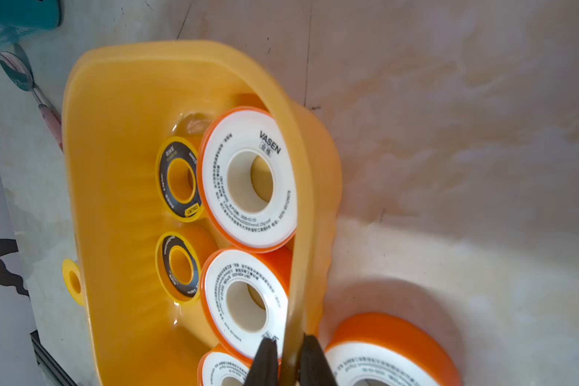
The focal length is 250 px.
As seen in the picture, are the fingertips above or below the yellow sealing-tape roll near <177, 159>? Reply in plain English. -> In the picture, the fingertips are below the yellow sealing-tape roll near <177, 159>.
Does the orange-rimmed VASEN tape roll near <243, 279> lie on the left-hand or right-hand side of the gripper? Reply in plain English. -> I'm going with left.
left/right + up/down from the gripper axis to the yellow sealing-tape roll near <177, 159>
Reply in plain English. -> In the tool frame, pointing the fingers straight at the yellow sealing-tape roll near <177, 159> calls for a shift of 8 cm left and 4 cm up.
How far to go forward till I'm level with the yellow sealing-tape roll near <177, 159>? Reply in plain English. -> About 11 cm along the axis.
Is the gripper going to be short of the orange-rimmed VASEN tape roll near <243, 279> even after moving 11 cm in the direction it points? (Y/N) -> N
